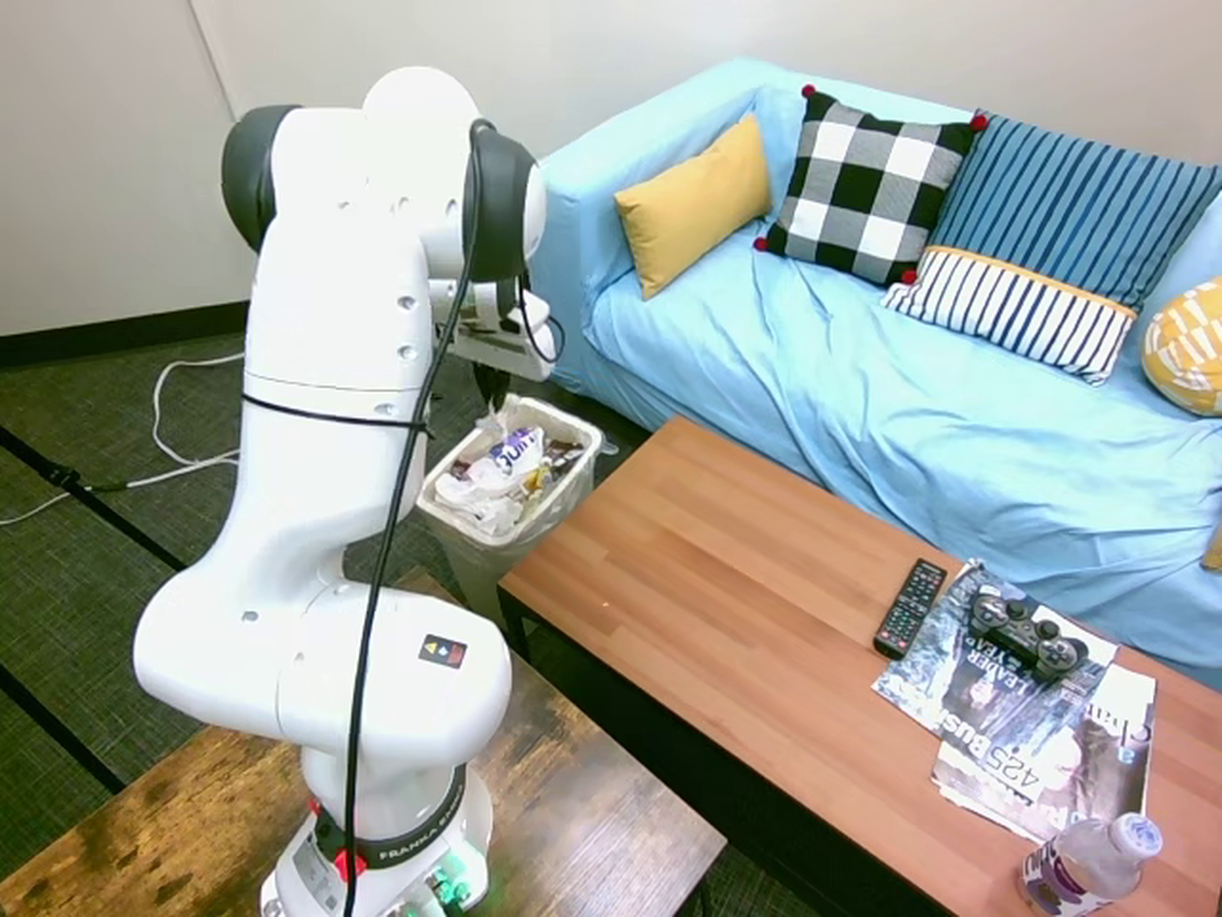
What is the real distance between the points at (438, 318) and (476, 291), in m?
0.061
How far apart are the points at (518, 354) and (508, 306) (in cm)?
15.0
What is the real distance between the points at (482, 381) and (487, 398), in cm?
3.1
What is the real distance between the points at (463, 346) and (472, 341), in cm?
2.4
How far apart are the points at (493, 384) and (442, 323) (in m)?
0.218
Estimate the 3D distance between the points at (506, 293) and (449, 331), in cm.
22.4
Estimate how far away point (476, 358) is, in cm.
110.6
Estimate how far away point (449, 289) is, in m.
0.892
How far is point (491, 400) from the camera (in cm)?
116.5
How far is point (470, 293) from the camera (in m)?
0.895
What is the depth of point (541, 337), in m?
1.047
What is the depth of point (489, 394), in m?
1.154
